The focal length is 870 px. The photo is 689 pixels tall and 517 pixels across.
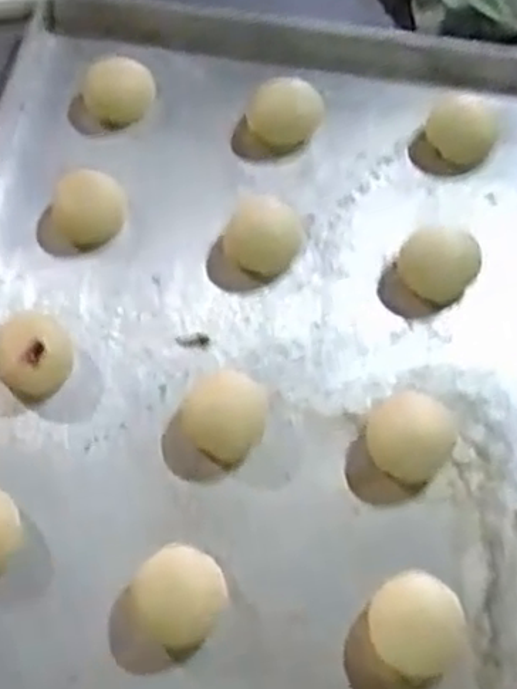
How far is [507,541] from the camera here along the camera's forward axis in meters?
0.57

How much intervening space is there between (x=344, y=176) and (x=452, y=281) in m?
0.13

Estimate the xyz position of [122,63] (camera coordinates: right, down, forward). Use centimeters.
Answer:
(-11.4, -23.2, 72.7)

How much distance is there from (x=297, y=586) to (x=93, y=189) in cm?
32.8

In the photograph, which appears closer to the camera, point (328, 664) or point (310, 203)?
point (328, 664)

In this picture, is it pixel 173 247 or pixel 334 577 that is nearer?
pixel 334 577

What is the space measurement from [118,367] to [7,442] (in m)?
0.10

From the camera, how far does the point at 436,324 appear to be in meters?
0.65

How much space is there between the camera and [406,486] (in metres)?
0.59

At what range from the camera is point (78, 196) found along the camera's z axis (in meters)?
0.66

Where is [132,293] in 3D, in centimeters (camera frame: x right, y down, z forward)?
(-9.4, -3.8, 64.3)

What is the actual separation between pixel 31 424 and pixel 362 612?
24.8cm

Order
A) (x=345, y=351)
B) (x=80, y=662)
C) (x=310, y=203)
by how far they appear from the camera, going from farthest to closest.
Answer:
(x=310, y=203) > (x=345, y=351) > (x=80, y=662)

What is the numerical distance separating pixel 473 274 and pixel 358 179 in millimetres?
123

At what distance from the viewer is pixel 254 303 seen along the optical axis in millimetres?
653

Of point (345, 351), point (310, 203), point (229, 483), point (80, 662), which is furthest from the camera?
point (310, 203)

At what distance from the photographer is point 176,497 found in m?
0.57

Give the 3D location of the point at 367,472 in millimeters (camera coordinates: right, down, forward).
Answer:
(71, 86, 592)

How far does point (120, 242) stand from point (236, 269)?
0.09 m

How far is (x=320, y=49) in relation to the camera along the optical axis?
762mm

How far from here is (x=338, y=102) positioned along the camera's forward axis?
0.75m

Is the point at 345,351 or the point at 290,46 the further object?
the point at 290,46

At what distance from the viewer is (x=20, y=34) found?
0.77 m
